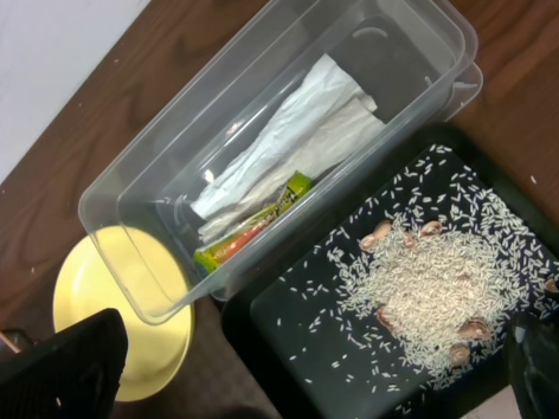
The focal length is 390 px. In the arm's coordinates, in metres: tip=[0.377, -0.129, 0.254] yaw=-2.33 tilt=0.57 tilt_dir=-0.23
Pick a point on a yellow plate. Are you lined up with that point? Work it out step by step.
Yellow plate: pixel (89, 294)
Where the gripper would land: (402, 260)
Offset right in the image ≈ -0.356 m
Offset up in the image ≈ -0.050 m
Image right, in the arm's axes = (cos(yaw), sin(yaw)) = (cos(-2.33), sin(-2.33)) = (-0.688, -0.725)
Image up, in the arm's axes = (-sin(yaw), cos(yaw)) = (0.725, -0.688)
Move = offset right · image right + offset up · image up = -0.356 · (-0.688, -0.725) + (-0.050) · (0.725, -0.688) = (0.209, 0.292) m
New position = tip + move = (0.377, -0.129) + (0.209, 0.292) = (0.586, 0.163) m
Length of the move = √(0.209² + 0.292²) = 0.359 m
Lined up (within 0.02 m)? 0.359 ≥ 0.02, so no
